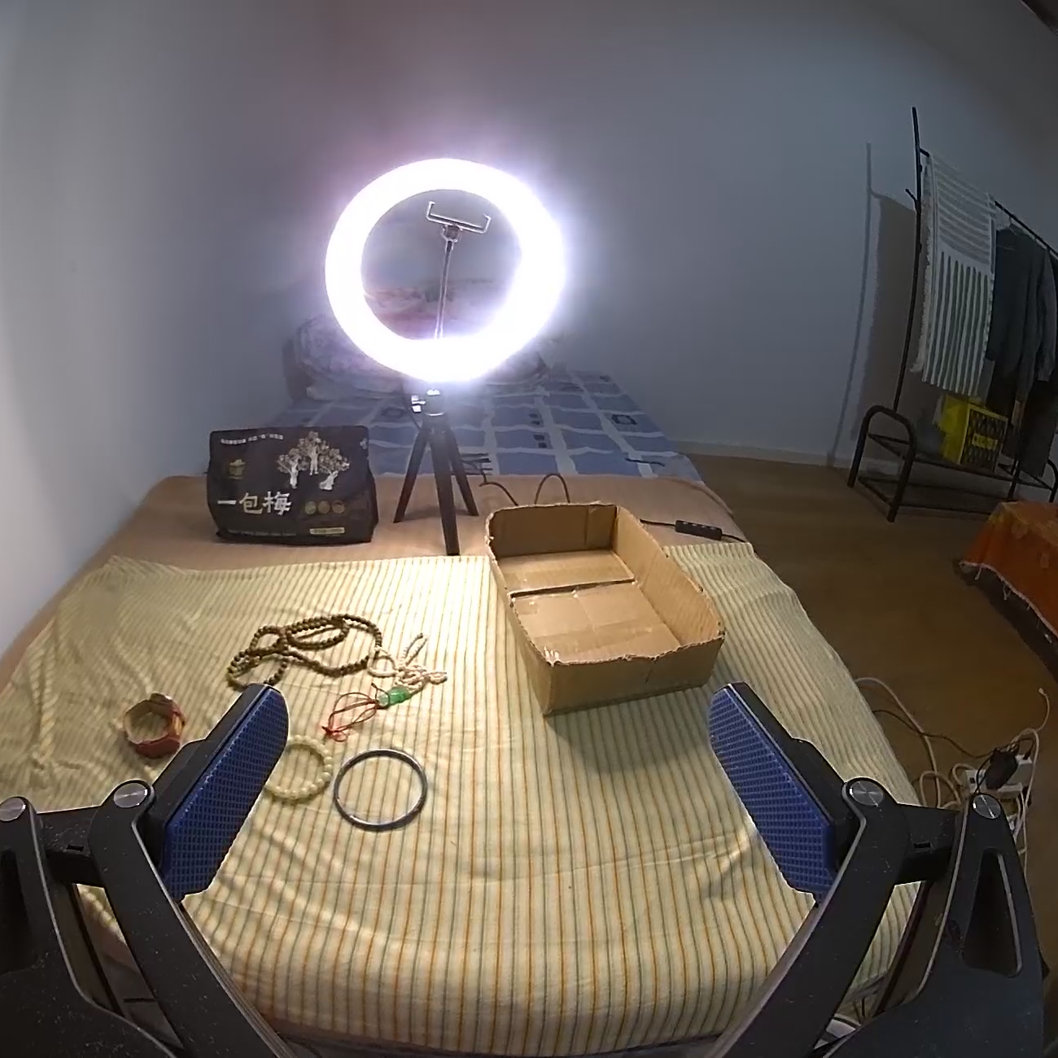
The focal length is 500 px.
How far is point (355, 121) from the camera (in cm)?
125.0
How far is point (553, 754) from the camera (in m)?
0.360
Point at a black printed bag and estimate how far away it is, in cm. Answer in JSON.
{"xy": [275, 483], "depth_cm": 60.2}
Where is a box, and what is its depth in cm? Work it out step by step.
Position in the image: (610, 618)
Endpoints: (512, 614), (692, 581)
Span in pixels = sqrt((692 - 512)^2 + (614 - 581)^2) = 183 px
True span: about 18.3 cm
Distance = focal length * true span / span in pixels = 500 * 18.3 / 183 = 50.0 cm
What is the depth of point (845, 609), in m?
1.026
